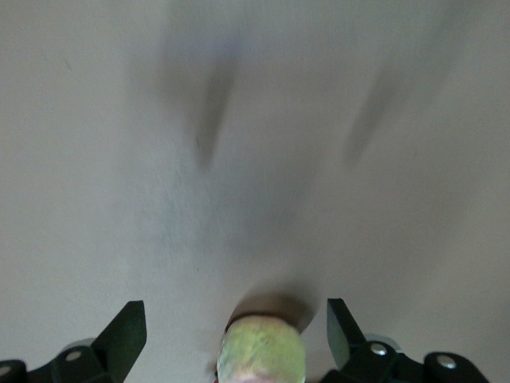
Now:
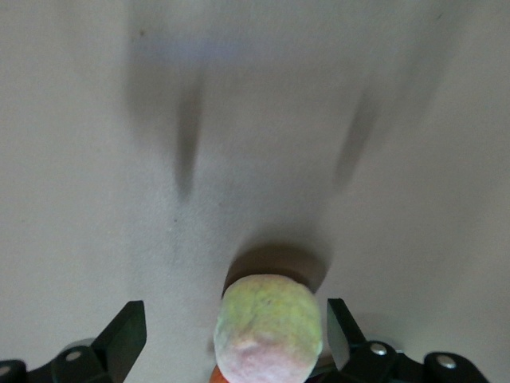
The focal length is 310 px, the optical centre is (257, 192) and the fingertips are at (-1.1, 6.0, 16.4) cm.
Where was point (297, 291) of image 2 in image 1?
[289, 335]
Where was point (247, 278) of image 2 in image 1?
[250, 318]
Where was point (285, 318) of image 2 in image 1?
[278, 357]
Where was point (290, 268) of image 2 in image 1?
[285, 311]
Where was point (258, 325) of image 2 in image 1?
[257, 361]
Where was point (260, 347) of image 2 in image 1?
[257, 379]
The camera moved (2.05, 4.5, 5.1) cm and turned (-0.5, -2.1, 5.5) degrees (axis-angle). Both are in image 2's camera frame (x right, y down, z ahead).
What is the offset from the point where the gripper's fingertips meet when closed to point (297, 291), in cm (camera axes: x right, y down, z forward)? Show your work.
Match in image 1: (289, 335)
Lens distortion: small
Without the rotation = (289, 335) rotated by (0.5, 2.1, -5.5) degrees = (314, 328)
Disparity in y = 328 − 291 = 37 px
Pixels from centre = 328 − 192 = 136 px
Depth = (focal length × move down − pixels from centre × move ahead) ÷ disparity = (310 × 4.5 − 136 × 5.1) ÷ 37 = (1395 − 693.6) ÷ 37 = 701.4 ÷ 37 = 19.0 cm
Right of the camera = (x − centre x) × depth ÷ focal length = (297 − 257) × 19.0 ÷ 310 = 2.5 cm
Down from the camera = (y − centre y) × depth ÷ focal length = (291 − 192) × 19.0 ÷ 310 = 6.1 cm
From the fingertips = (right, down, depth) − fingertips = (2.5, 6.1, 19.0) − (-1.1, 6.0, 16.4) = (3.6, 0.1, 2.6) cm
Would the fingertips close on that exact spot? no
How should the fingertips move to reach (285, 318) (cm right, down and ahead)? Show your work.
Match in image 1: (278, 357)
Lens distortion: small
Without the rotation = (278, 357) rotated by (0.5, 2.1, -5.5) degrees = (305, 351)
Disparity in y = 351 − 318 = 33 px
Pixels from centre = 351 − 192 = 159 px
Depth = (focal length × move down − pixels from centre × move ahead) ÷ disparity = (310 × 4.5 − 159 × 5.1) ÷ 33 = (1395 − 810.9) ÷ 33 = 584.1 ÷ 33 = 17.7 cm
Right of the camera = (x − centre x) × depth ÷ focal length = (285 − 257) × 17.7 ÷ 310 = 1.6 cm
Down from the camera = (y − centre y) × depth ÷ focal length = (318 − 192) × 17.7 ÷ 310 = 7.2 cm
From the fingertips = (right, down, depth) − fingertips = (1.6, 7.2, 17.7) − (-1.1, 6.0, 16.4) = (2.7, 1.2, 1.3) cm
Would the fingertips close on that exact spot? maybe
